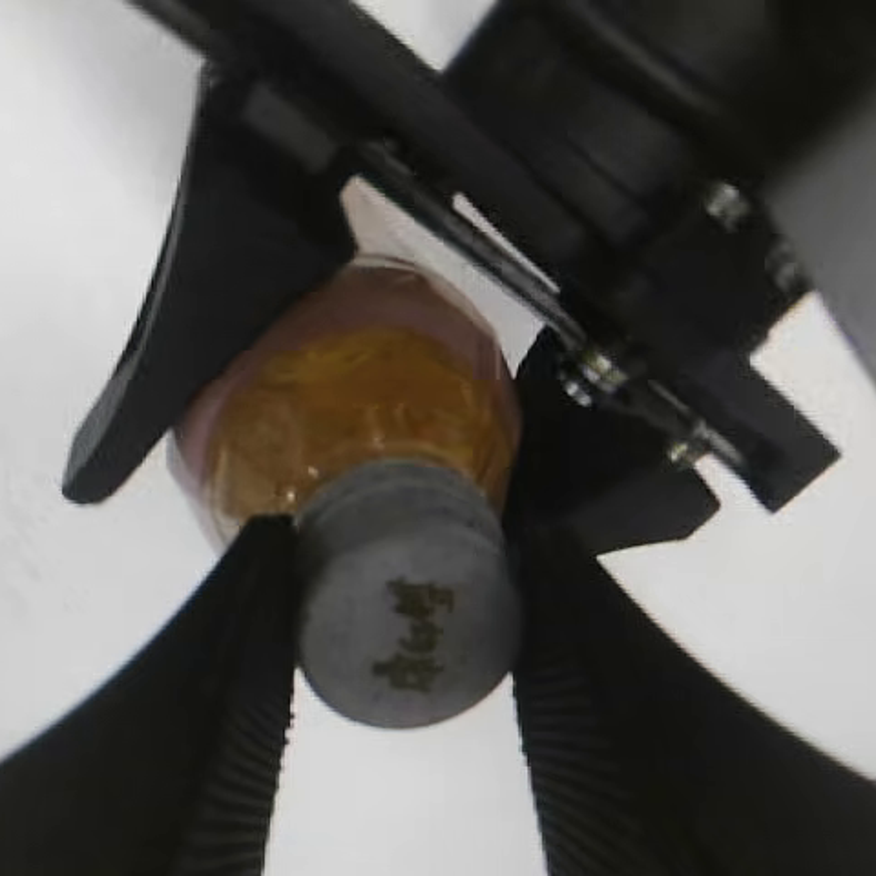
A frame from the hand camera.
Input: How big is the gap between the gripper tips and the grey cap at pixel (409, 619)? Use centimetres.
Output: I estimate 1.8 centimetres.
